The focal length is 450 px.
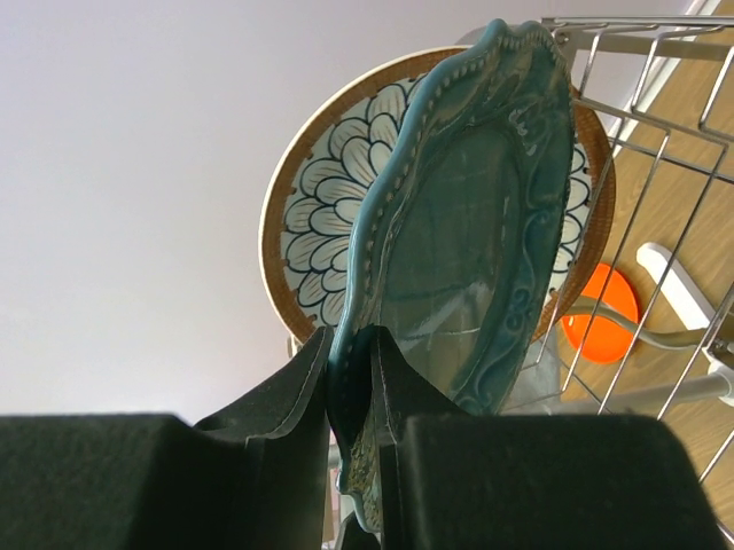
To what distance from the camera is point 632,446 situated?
1.26 inches

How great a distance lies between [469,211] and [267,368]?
792 mm

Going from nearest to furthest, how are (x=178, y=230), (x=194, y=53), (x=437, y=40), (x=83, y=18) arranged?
(x=83, y=18) → (x=194, y=53) → (x=437, y=40) → (x=178, y=230)

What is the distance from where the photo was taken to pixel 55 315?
0.652 metres

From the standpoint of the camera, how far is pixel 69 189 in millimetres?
512

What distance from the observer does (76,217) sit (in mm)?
541

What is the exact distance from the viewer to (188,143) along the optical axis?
512 mm

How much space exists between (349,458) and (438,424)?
107 millimetres

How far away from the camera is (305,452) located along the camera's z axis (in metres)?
0.080

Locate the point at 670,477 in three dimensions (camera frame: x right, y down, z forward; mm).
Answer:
(21, 14, 31)

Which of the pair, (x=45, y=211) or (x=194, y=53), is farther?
(x=45, y=211)

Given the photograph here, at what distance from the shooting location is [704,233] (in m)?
0.527

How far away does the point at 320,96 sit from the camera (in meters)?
0.517

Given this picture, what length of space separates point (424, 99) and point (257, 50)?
410 mm

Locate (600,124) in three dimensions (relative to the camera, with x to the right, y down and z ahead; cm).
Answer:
(11.9, -7.9, 23.1)

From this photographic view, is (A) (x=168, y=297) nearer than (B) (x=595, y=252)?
No

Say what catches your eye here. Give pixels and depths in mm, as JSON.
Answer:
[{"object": "teal scalloped plate", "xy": [482, 229], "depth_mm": 185}]

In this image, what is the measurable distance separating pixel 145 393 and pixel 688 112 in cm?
97.9
